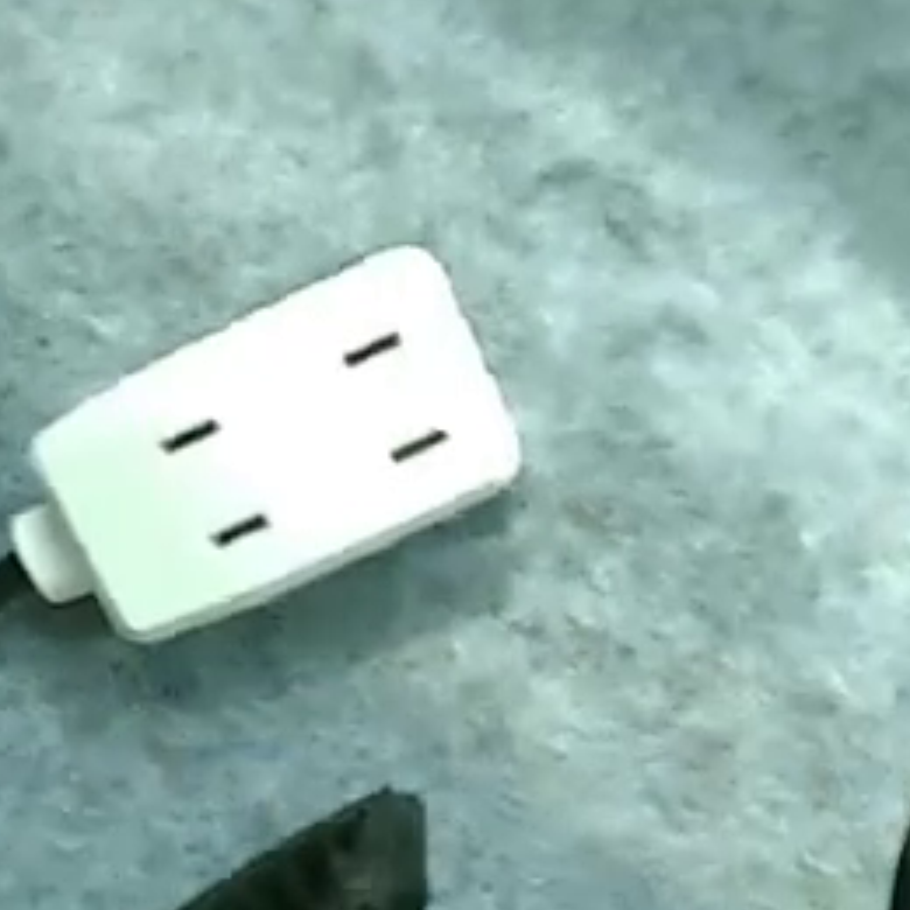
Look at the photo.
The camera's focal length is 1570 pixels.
the white socket length estimate - 6 cm
the white socket span across - 3 cm
the white socket distance from lens - 17 cm
